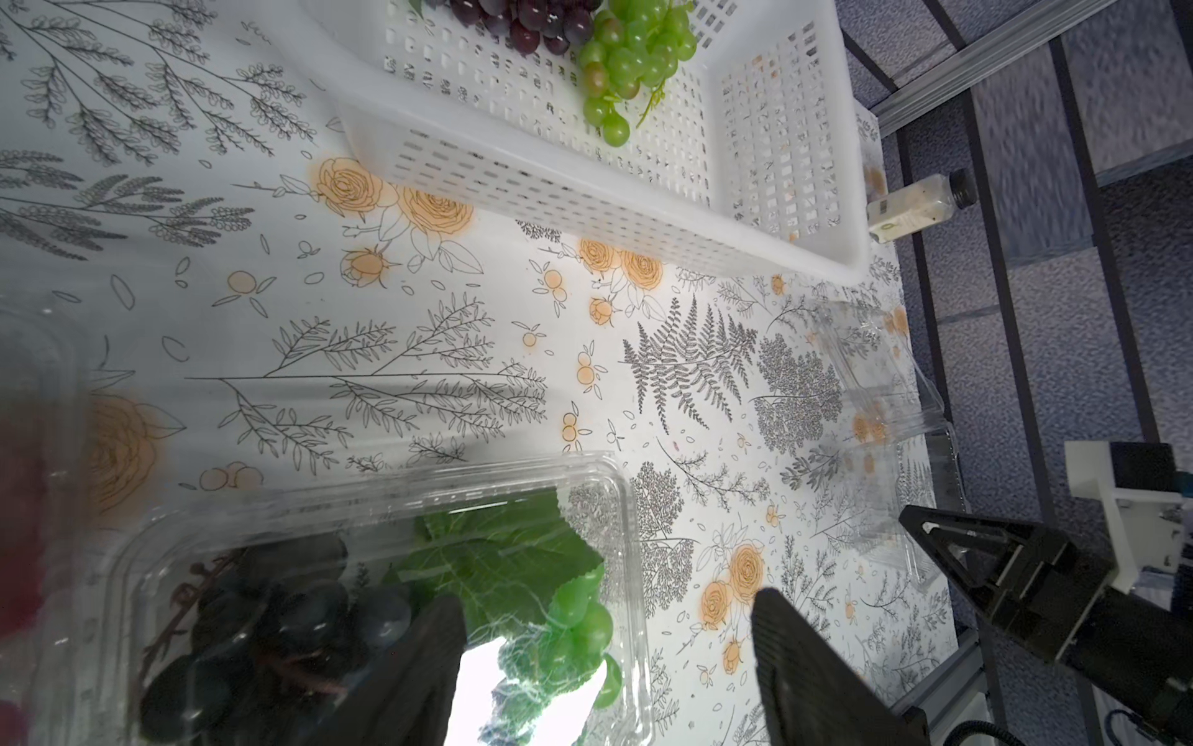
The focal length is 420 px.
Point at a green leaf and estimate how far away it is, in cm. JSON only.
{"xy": [503, 550], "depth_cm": 17.1}
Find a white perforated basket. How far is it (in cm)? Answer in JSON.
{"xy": [731, 190], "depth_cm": 36.1}
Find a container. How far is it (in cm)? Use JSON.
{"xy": [466, 532], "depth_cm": 17.6}
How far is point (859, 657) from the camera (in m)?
0.398
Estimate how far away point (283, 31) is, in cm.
10.8
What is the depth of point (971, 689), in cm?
52.7
